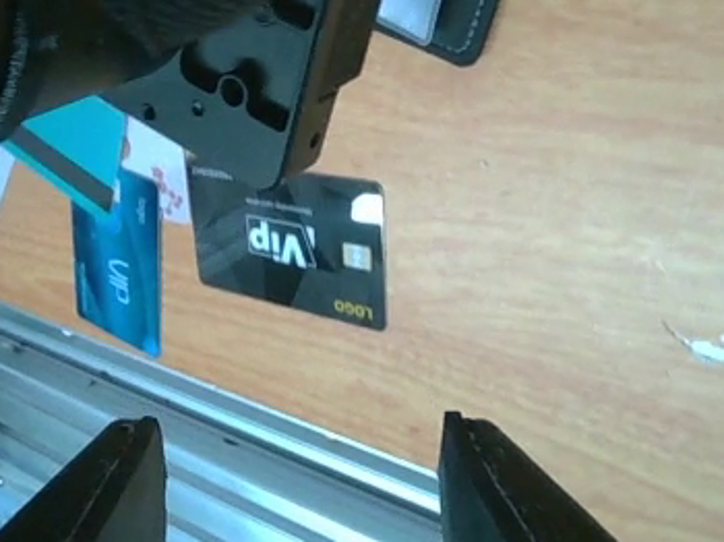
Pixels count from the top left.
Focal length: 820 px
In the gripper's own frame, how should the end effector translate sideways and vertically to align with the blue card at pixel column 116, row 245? left: 80 mm / down: 108 mm
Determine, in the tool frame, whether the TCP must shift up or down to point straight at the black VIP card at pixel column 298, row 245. down
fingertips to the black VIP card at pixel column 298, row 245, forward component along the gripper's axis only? 178 mm
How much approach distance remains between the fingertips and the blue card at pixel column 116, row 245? 229 mm
